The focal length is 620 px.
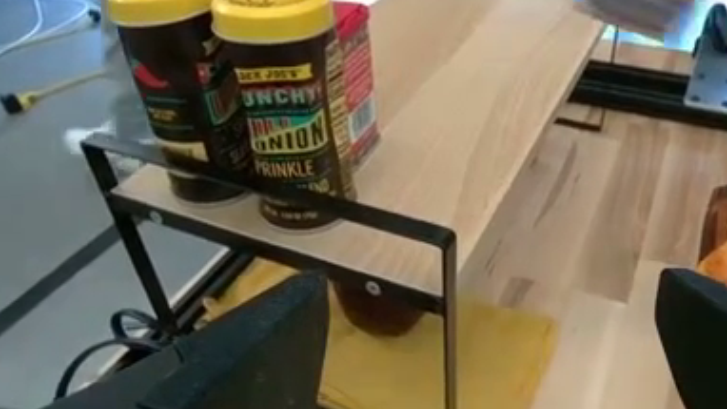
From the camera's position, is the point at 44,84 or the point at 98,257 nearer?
the point at 98,257

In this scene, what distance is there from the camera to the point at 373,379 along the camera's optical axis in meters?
0.40

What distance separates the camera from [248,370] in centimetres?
7.5

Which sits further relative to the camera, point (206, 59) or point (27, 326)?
point (27, 326)

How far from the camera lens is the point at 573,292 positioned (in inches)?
17.76

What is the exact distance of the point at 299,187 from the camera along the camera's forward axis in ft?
0.95

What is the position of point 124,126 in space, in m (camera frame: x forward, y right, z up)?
(2.270, -0.837, 0.277)

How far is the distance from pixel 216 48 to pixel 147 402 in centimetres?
24.1

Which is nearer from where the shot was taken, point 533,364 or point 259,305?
point 259,305

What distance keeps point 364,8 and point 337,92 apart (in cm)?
6.1

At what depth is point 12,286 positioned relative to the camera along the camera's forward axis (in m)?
1.67

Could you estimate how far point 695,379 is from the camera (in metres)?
0.09

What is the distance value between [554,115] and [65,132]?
2218 mm

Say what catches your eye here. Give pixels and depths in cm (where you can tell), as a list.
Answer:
- red tin (354,78)
- shelf (469,99): 39.3 cm

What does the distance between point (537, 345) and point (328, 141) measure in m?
0.22

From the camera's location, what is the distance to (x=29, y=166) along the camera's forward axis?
6.937 ft

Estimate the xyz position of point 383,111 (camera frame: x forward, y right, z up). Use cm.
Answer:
(39.0, 1.4, 5.9)

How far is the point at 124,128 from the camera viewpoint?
225.8 centimetres
